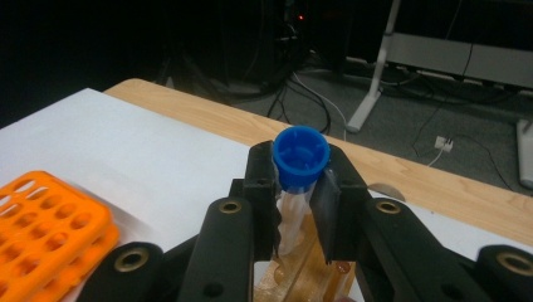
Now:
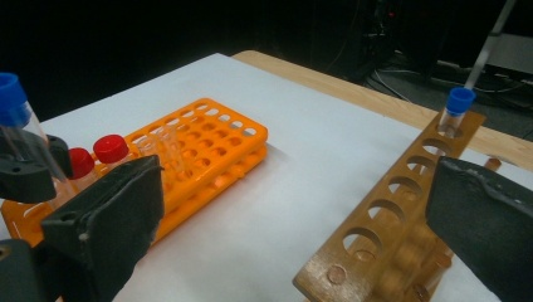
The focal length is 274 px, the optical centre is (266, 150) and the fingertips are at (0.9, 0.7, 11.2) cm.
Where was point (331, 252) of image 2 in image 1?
out of view
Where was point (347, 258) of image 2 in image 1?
out of view
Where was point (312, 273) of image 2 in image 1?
out of view
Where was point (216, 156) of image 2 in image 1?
[19, 276]
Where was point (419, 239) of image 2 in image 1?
out of view
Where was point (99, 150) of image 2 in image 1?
out of view
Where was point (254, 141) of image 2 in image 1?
[86, 235]
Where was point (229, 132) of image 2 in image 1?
[53, 226]
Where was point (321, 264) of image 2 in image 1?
out of view
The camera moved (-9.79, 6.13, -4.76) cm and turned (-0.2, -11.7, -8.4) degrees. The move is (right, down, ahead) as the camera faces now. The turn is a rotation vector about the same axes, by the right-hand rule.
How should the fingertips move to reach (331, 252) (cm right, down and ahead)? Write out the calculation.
In image 1: out of view, so can't triangulate
Estimated depth ≈ 16.1 cm
Right of the camera = (x − centre x) × depth ÷ focal length = (331 − 266) × 16.1 ÷ 274 = 3.8 cm
Down from the camera = (y − centre y) × depth ÷ focal length = (252 − 150) × 16.1 ÷ 274 = 6.0 cm
Offset = (right, down, depth) − fingertips = (3.8, 6.0, 16.1) − (0.9, 0.7, 11.2) = (2.9, 5.3, 4.9) cm
Would the fingertips close on that exact spot? no
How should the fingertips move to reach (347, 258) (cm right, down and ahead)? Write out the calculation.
In image 1: out of view, so can't triangulate
Estimated depth ≈ 15.7 cm
Right of the camera = (x − centre x) × depth ÷ focal length = (347 − 266) × 15.7 ÷ 274 = 4.6 cm
Down from the camera = (y − centre y) × depth ÷ focal length = (258 − 150) × 15.7 ÷ 274 = 6.2 cm
Offset = (right, down, depth) − fingertips = (4.6, 6.2, 15.7) − (0.9, 0.7, 11.2) = (3.7, 5.5, 4.5) cm
Would the fingertips close on that exact spot? no
